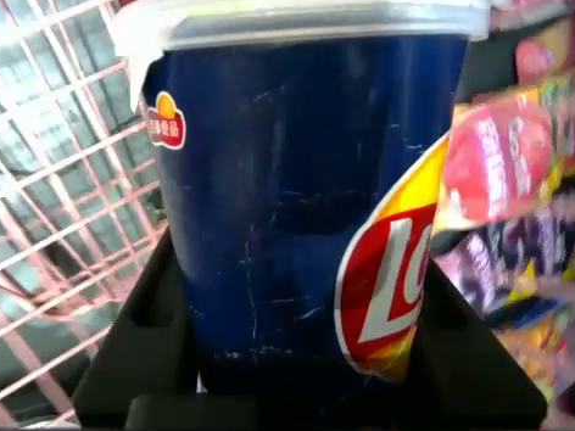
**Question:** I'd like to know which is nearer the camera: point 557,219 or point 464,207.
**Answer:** point 464,207

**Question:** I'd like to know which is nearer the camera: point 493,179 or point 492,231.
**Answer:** point 493,179

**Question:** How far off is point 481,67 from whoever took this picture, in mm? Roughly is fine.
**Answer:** 359 millimeters

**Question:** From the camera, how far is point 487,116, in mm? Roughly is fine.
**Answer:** 333 millimeters

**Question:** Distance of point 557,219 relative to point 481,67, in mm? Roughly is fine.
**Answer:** 204 millimeters

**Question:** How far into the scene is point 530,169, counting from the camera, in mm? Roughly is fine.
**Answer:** 358 millimeters

